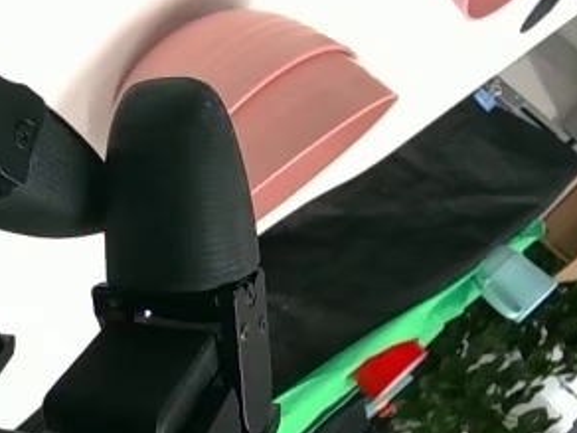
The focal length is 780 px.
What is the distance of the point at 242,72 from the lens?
304 mm

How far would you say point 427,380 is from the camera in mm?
3659

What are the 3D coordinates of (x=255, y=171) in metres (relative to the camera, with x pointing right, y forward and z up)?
(-0.013, 0.299, 0.017)

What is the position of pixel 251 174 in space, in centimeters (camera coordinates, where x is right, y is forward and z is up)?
(-1.4, 30.0, 1.5)

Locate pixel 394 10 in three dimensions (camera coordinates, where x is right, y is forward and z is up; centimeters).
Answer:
(6.4, 51.5, 12.7)

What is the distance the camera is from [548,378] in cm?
383.2

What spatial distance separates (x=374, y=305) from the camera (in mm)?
1004

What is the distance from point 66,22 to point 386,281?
0.787 metres

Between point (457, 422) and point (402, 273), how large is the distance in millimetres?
2871

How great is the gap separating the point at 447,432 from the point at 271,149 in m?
3.619

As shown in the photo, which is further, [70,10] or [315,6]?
[315,6]

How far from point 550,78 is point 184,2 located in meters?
1.823

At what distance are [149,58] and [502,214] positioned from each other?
33.45 inches

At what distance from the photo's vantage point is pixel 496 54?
30.05 inches

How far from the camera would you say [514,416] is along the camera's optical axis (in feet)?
12.495

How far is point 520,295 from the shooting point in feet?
3.532

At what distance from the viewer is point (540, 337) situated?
3.750 m

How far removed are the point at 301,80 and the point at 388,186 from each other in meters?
0.780

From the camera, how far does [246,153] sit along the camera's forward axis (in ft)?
0.989
